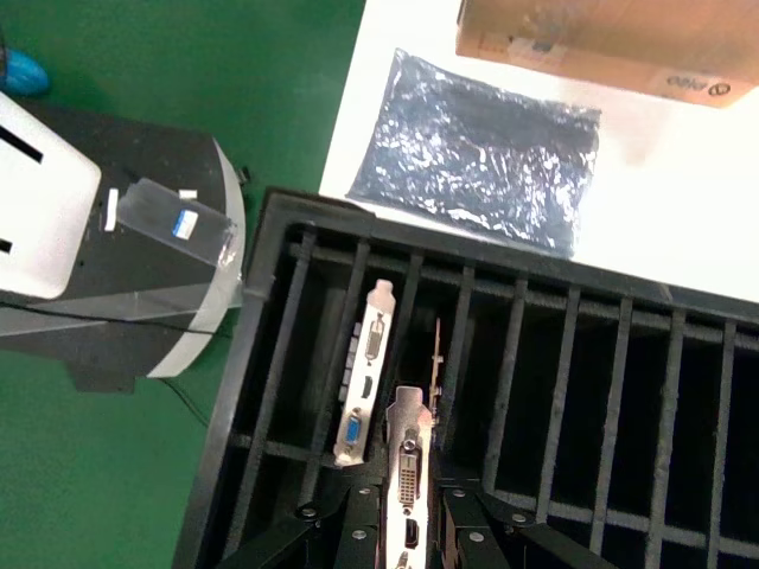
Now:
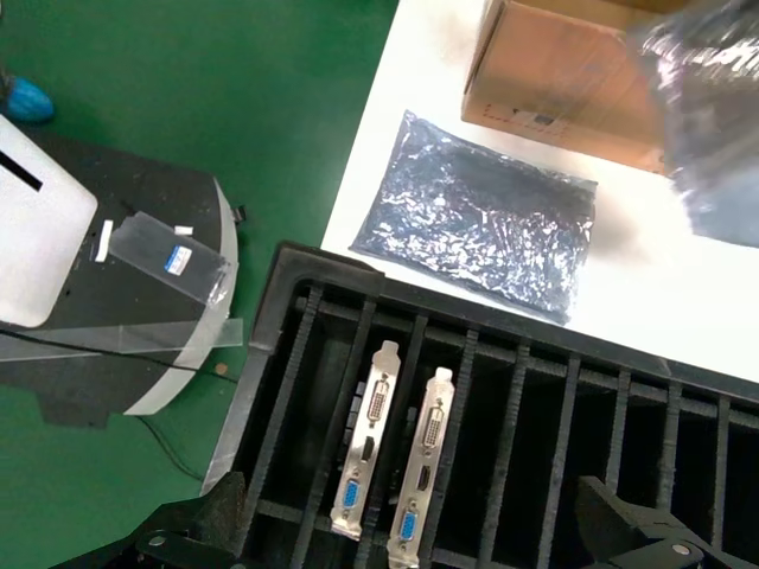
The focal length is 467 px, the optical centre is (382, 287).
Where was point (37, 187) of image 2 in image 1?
[39, 160]
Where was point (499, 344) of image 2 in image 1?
[497, 280]
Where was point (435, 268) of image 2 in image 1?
[434, 210]
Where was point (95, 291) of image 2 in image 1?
[107, 259]
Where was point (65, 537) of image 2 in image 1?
[107, 493]
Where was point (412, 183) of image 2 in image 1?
[406, 124]
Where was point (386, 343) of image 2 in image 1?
[379, 282]
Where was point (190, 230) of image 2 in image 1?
[194, 193]
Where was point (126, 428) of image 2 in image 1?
[152, 390]
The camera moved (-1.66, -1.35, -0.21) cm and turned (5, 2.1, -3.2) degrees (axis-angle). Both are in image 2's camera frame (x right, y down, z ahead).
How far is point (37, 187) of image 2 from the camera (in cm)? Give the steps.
Match in image 1: (39, 160)
Lens distortion: small
Corrected for the turn = (39, 160) rotated by (-5, -2.1, 3.2) degrees = (26, 181)
Parallax in x = 26 − 37 = -11 px
Pixels from centre = 26 − 382 = -356 px
Depth = (focal length × move right − pixels from centre × move ahead) / parallax = (467 × (-1.66) − (-356) × (-0.21)) / (-11) = (-775.22 − 74.76) / (-11) = -849.98 / (-11) = 77.3 cm
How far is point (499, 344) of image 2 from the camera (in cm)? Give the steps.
Match in image 1: (497, 280)
Lens distortion: small
Corrected for the turn = (497, 280) rotated by (-5, -2.1, 3.2) degrees = (478, 327)
Parallax in x = 478 − 499 = -21 px
Pixels from centre = 478 − 382 = 96 px
Depth = (focal length × move right − pixels from centre × move ahead) / parallax = (467 × (-1.66) − 96 × (-0.21)) / (-21) = (-775.22 − (-20.16)) / (-21) = -755.06 / (-21) = 36.0 cm
